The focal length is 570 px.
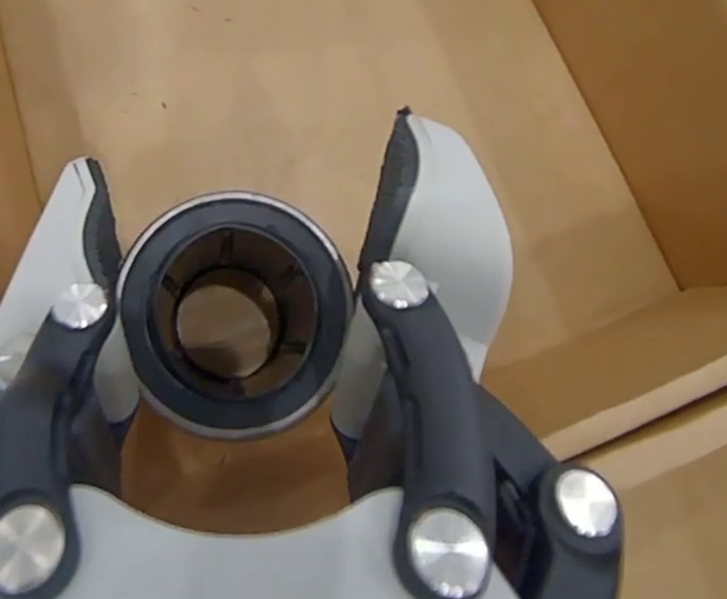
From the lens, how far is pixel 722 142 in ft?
0.58

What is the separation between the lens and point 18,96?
17.2 cm

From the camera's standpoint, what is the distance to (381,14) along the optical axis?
200 mm

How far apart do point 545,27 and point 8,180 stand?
0.653 feet

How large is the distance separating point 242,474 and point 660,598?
0.14 meters

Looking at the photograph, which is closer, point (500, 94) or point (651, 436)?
point (651, 436)

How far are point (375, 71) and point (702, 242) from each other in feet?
0.40

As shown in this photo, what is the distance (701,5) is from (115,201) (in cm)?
19.0

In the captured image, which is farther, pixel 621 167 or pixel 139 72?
pixel 621 167

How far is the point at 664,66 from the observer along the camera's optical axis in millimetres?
181

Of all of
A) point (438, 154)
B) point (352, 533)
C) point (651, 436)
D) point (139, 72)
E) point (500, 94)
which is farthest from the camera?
point (500, 94)

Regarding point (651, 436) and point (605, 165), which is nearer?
point (651, 436)

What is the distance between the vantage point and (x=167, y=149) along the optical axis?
18.2 centimetres

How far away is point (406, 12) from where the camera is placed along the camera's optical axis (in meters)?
0.20

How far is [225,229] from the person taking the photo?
0.11m

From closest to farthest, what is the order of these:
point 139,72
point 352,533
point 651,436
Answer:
1. point 352,533
2. point 651,436
3. point 139,72

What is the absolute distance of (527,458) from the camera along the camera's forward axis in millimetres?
86

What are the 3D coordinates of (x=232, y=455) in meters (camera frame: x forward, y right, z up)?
(0.180, -0.040, -0.046)

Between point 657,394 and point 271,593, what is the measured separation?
0.351ft

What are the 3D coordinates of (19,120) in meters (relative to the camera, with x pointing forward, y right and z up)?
(0.171, -0.118, 0.058)

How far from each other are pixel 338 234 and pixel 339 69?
61 millimetres

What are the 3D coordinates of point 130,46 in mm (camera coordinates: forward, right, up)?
(181, -84, 89)

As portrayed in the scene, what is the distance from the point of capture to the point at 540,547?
0.08 meters
